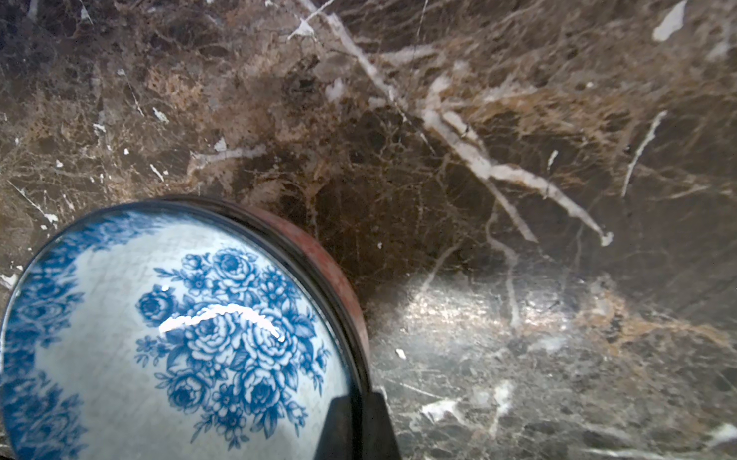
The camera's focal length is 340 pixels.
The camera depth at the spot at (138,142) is 0.17m.
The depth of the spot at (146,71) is 0.16m.
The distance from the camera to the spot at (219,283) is 0.14m.
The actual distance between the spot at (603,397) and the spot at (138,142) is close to 0.24m.
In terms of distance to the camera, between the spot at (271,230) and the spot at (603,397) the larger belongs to the spot at (603,397).
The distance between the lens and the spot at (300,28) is 0.13m.
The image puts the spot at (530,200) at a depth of 0.13m.
